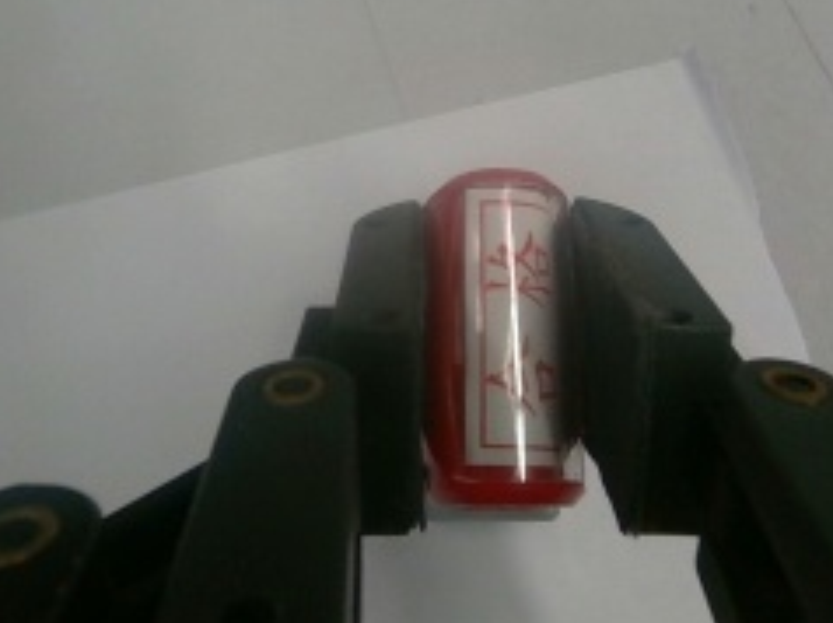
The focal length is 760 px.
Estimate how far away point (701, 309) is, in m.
0.076
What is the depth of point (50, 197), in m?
0.147
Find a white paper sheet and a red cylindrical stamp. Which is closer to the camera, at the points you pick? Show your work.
White paper sheet: at (145, 285), depth ≈ 14.2 cm
Red cylindrical stamp: at (505, 456), depth ≈ 8.3 cm
Comparison: 8.3 < 14.2
Closer to the camera: red cylindrical stamp
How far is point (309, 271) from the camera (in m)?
0.144
